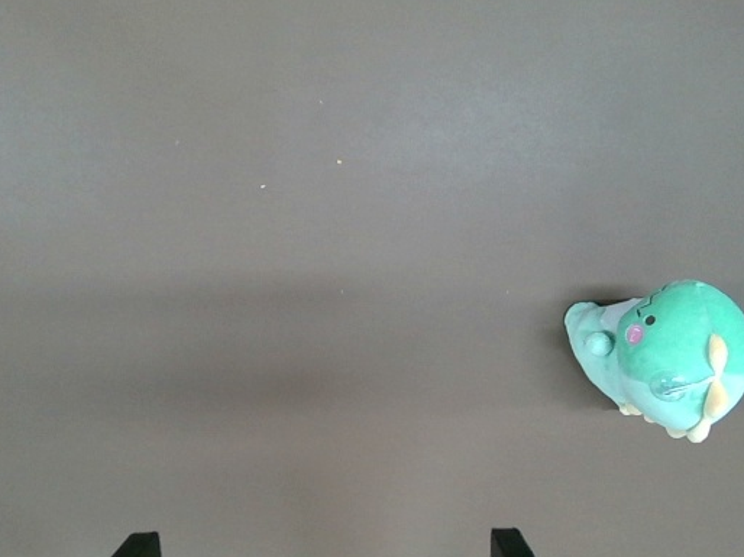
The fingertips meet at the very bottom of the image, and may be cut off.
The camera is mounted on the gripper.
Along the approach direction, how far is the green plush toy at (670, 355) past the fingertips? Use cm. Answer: 27.4
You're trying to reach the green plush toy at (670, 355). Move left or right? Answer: right
